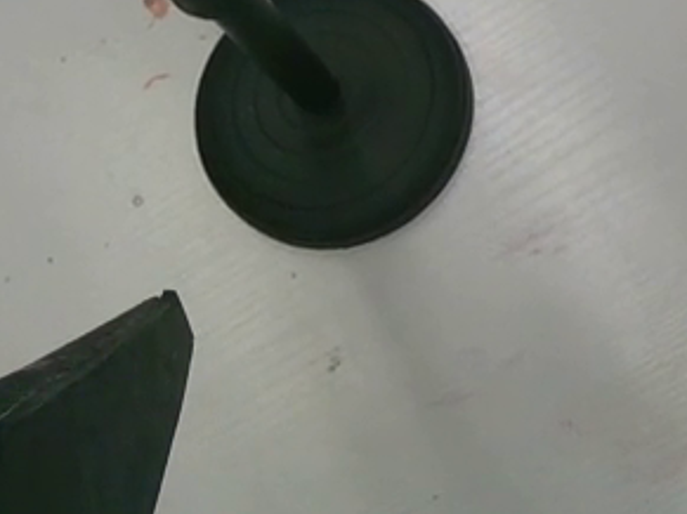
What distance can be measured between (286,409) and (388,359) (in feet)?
0.137

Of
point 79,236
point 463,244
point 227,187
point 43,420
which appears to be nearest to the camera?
point 43,420

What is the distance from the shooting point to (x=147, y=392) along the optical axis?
13.9 cm

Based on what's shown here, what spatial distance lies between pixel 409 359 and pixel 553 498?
70mm

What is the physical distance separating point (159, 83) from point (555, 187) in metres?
0.171

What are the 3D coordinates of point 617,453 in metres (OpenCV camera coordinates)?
(0.094, 0.067, 0.311)

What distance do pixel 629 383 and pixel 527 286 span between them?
0.050 metres

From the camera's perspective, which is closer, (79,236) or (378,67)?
(378,67)

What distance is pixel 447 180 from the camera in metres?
0.347

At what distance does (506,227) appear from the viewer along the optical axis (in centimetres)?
33.8

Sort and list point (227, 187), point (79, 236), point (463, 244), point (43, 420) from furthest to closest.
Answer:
1. point (79, 236)
2. point (227, 187)
3. point (463, 244)
4. point (43, 420)

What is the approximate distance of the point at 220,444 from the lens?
14.04 inches

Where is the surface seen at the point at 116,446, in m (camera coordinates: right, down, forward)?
(-0.029, 0.025, 0.128)

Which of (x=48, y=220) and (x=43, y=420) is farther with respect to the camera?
(x=48, y=220)

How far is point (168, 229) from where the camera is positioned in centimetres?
38.1

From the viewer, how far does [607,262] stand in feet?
1.063

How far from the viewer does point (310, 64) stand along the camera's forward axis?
322 mm

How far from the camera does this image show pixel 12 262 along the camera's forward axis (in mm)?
400

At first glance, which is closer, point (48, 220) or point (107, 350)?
point (107, 350)

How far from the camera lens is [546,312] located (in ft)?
1.075

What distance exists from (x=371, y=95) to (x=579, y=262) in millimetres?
100

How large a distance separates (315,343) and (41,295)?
0.117m

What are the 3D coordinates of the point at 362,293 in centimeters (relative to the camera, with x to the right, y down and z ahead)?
(0.8, 1.3, 35.1)
